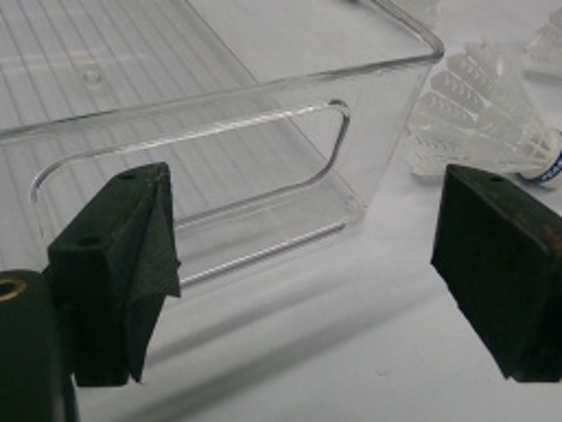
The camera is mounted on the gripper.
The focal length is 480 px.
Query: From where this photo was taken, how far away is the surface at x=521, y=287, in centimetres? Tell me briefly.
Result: Looking through the camera, the surface at x=521, y=287 is about 8.3 cm away.
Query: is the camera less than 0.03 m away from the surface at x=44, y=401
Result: no
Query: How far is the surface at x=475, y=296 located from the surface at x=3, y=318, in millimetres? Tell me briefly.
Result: The distance separating the surface at x=475, y=296 and the surface at x=3, y=318 is roughly 84 mm.
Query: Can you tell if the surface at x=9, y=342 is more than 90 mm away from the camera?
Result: no
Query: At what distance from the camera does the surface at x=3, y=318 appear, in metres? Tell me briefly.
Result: The surface at x=3, y=318 sits 0.067 m from the camera.
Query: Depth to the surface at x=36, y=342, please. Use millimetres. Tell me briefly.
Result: Along the camera's viewing axis, the surface at x=36, y=342 is 63 mm out.
